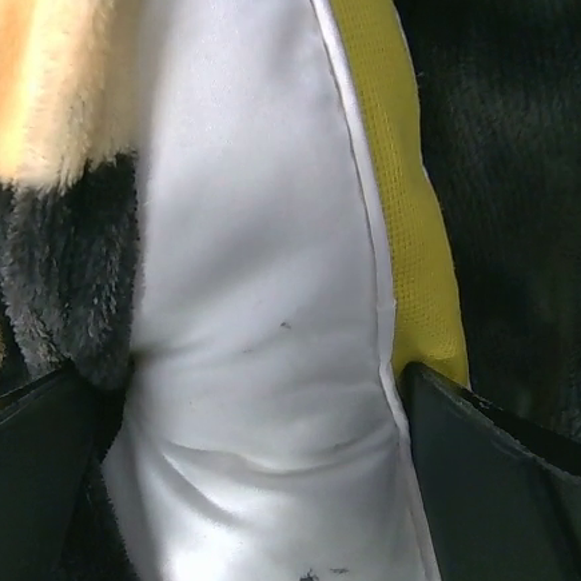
claw tip to the pillow at pixel (250, 250) distance	0.05 m
